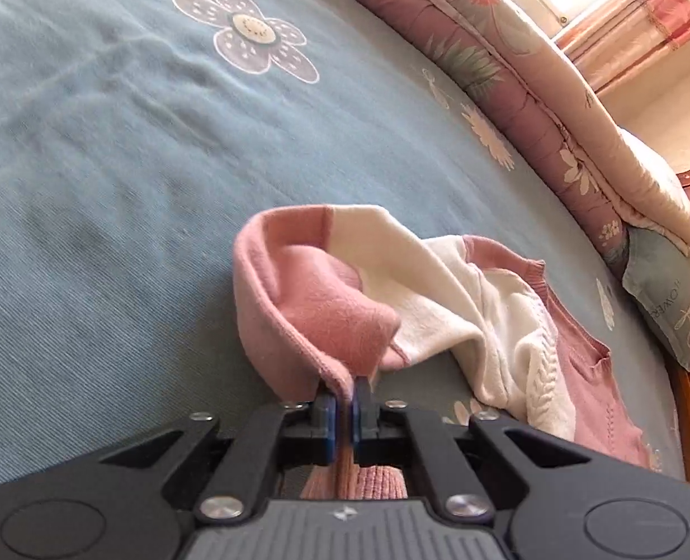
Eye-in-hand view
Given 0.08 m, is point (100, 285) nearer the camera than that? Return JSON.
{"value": false}
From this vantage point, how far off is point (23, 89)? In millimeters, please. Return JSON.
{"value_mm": 174}
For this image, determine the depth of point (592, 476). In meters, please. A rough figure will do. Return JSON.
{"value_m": 0.06}
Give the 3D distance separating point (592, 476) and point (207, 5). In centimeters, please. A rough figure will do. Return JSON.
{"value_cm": 46}
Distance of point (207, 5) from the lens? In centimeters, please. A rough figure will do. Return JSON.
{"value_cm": 34}
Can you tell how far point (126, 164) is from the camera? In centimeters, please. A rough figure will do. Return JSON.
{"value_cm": 20}
